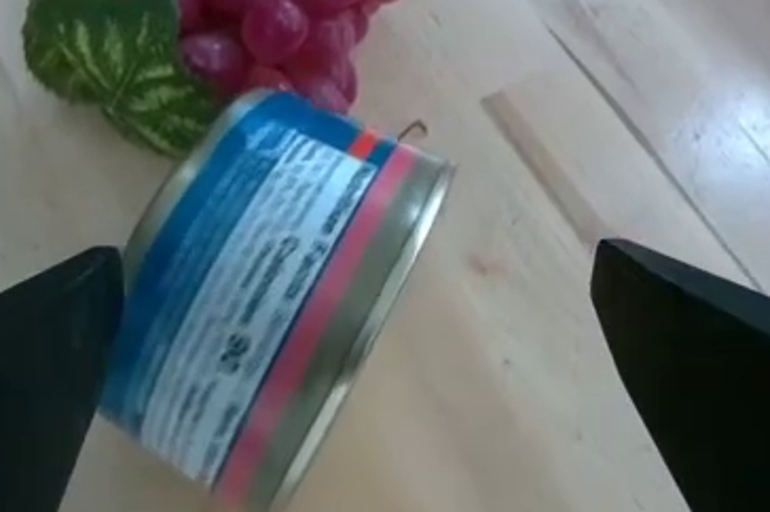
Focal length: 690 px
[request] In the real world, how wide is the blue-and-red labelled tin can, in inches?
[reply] 1.7
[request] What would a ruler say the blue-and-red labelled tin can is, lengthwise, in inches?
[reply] 2.6
